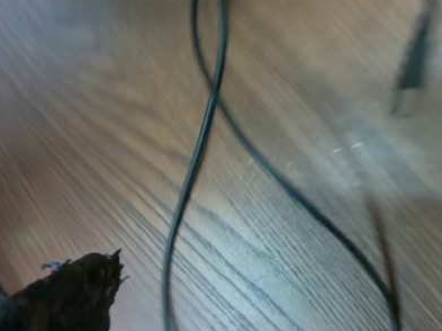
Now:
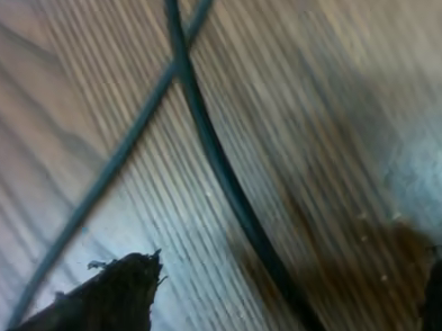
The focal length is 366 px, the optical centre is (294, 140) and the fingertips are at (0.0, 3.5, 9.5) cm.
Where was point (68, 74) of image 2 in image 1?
[160, 116]
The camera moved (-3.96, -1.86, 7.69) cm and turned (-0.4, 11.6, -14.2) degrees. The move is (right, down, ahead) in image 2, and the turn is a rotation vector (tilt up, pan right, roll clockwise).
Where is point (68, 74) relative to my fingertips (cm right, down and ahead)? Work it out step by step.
In image 1: (160, 116)
Lens distortion: small, but there's too little parallax to triangulate reliably
Depth: about 13.3 cm
Right of the camera = (x - centre x) * depth / focal length = (68 - 294) * 13.3 / 366 = -8.2 cm
Down from the camera = (y - centre y) * depth / focal length = (74 - 140) * 13.3 / 366 = -2.4 cm
Offset = (right, down, depth) - fingertips = (-8.2, -2.4, 13.3) - (0.0, 3.5, 9.5) = (-8.2, -5.9, 3.8) cm
If I closed now, would that point be between the fingertips? no
